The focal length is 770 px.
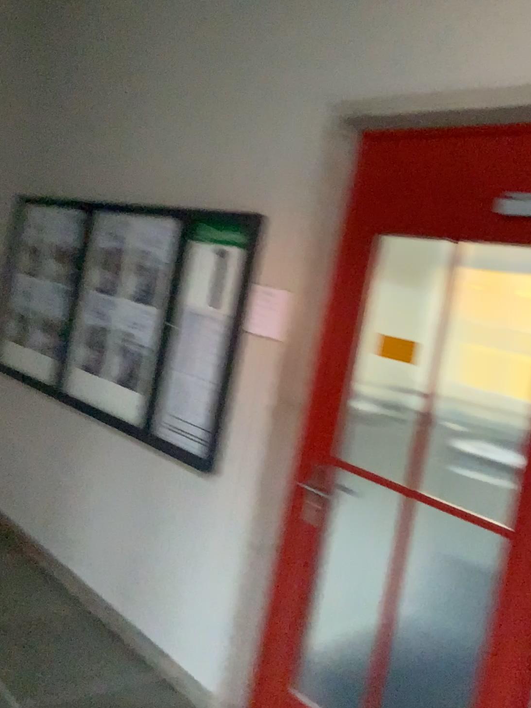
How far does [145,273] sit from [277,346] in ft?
3.69

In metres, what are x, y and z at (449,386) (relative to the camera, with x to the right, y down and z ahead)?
(0.61, 0.11, 2.58)

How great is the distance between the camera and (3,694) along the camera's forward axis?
304cm

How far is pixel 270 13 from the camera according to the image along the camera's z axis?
11.2 ft

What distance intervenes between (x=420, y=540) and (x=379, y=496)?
26 cm

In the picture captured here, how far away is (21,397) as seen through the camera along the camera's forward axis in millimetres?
4896

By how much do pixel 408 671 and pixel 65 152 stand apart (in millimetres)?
3649

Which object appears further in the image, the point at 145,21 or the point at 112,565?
the point at 145,21

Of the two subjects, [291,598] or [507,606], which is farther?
[291,598]

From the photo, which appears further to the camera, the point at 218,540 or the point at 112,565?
the point at 112,565

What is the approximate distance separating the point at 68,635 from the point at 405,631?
169 cm

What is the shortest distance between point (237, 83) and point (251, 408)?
1520mm

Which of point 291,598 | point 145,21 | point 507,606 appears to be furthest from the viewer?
point 145,21

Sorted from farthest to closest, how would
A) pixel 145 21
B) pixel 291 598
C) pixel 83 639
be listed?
pixel 145 21 → pixel 83 639 → pixel 291 598

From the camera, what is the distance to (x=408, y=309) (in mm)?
3116

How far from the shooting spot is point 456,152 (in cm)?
264

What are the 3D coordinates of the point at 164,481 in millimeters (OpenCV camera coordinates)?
(-468, 589, 3655)

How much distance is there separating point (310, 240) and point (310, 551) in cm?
120

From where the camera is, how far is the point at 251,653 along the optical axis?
3.11m

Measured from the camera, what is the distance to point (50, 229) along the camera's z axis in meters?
4.81

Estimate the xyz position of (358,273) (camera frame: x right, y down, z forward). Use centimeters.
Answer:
(35, -31, 293)

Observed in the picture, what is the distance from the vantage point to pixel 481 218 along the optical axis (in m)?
2.53

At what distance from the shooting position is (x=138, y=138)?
416 cm
